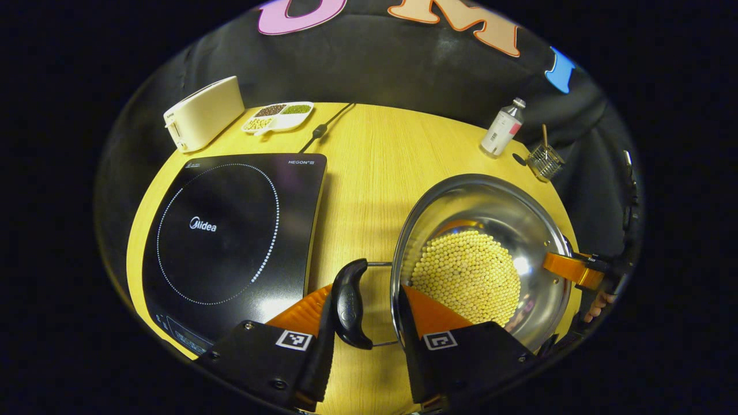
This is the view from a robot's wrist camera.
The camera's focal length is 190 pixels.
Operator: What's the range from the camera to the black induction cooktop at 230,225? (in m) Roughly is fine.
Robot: 0.15m
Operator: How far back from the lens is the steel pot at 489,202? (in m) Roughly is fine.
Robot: 0.20m
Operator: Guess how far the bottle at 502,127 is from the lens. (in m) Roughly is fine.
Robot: 0.27m
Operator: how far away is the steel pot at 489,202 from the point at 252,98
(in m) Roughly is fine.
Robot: 0.64m
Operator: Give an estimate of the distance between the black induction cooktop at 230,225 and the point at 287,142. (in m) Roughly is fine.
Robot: 0.22m
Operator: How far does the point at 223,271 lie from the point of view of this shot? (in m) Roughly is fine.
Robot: 0.12m
